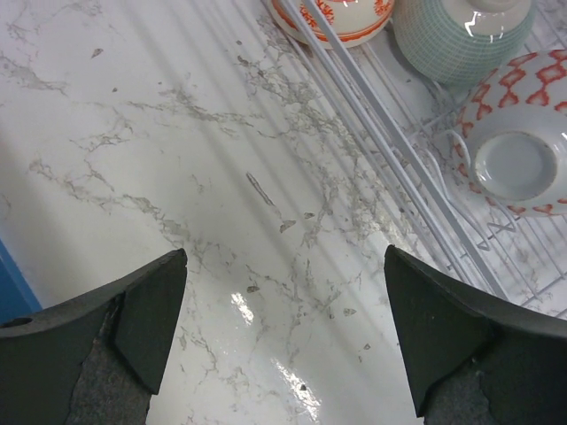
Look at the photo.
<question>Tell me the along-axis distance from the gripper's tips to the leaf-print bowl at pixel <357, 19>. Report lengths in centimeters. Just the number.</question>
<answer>20.8</answer>
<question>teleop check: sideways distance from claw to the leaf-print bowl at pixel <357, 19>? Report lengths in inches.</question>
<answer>right 2.2</answer>
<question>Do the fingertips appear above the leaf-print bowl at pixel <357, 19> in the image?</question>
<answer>no</answer>
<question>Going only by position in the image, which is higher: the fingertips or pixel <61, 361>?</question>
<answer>the fingertips</answer>
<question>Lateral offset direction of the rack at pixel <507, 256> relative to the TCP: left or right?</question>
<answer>right</answer>
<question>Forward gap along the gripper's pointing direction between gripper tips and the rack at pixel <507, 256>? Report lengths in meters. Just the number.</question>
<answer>0.087</answer>
